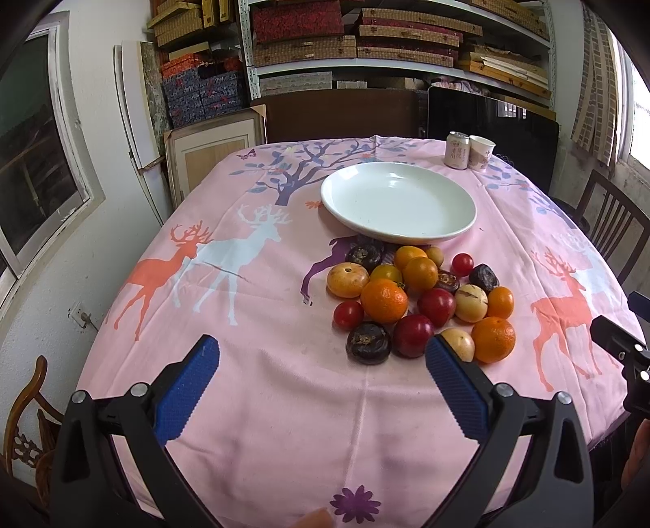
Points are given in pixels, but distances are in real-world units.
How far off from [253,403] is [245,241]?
23.4cm

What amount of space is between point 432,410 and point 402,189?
1.253ft

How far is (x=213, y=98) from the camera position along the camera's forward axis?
1.131m

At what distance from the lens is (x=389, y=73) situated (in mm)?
1042

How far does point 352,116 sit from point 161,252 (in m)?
1.172

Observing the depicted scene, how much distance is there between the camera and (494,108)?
0.891 meters

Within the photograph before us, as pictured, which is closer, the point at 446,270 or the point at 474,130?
the point at 446,270

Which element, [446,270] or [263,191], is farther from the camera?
[263,191]

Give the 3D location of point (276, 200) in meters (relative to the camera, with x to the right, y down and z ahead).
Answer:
(-0.083, -0.124, 0.442)

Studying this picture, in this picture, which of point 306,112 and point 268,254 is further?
point 306,112

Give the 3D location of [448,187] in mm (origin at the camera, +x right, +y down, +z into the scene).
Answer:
(233, -148, 401)

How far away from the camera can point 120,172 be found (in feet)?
3.047

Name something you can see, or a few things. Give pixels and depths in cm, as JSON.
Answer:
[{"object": "empty white plate", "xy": [398, 201], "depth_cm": 40.3}, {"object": "counter", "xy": [264, 407], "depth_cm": 18.4}]

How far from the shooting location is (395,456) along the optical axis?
0.469 feet

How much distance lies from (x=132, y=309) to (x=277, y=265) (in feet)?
0.699

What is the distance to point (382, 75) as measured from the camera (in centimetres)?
106.1

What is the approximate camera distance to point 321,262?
1.036 feet

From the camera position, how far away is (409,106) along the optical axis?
1060 mm
